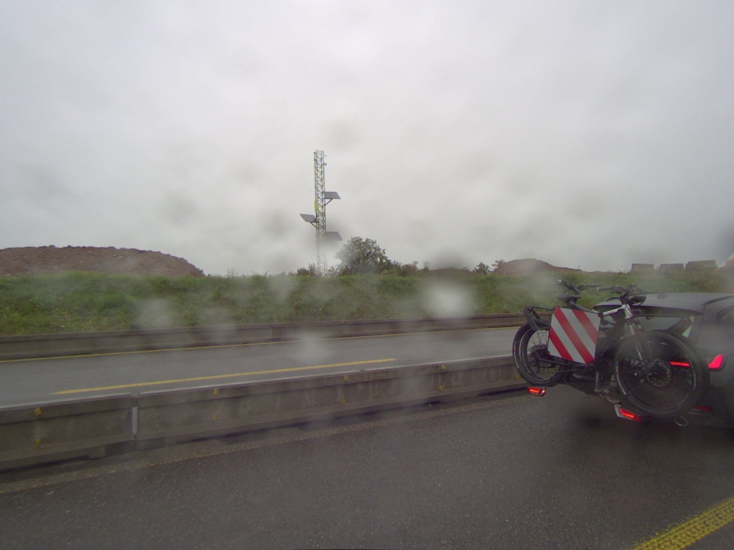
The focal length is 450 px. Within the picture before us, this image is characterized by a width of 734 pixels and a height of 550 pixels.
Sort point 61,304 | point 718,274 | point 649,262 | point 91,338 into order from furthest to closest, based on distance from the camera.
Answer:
point 649,262, point 718,274, point 61,304, point 91,338

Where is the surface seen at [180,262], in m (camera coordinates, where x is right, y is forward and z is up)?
(-13.36, 31.79, 0.83)

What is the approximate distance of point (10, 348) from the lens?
9.24m

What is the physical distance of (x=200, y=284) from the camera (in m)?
19.8

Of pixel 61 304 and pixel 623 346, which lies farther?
pixel 61 304

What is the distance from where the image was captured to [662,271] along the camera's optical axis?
42.0 metres

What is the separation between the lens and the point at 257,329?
12248 mm

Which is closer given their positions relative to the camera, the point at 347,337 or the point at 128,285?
the point at 347,337

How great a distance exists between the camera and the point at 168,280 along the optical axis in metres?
19.2

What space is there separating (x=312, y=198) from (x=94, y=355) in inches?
1077

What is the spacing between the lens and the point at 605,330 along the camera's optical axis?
4.31 metres

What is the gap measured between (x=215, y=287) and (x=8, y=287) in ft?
24.5

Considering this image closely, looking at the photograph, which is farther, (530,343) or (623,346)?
(530,343)

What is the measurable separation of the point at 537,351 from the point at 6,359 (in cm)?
1028

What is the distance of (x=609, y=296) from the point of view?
14.1 ft

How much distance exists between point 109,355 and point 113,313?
7.20 meters

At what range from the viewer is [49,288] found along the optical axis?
16.6 metres

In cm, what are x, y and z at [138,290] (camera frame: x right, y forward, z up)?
(-943, 1816, -61)

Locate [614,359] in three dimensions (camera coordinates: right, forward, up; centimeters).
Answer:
(237, 445, -78)

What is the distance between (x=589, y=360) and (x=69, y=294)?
18142 millimetres

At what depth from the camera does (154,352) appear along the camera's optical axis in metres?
10.6

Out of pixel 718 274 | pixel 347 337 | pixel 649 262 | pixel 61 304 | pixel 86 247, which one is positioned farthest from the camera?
pixel 649 262

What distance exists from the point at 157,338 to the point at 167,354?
1.63 metres
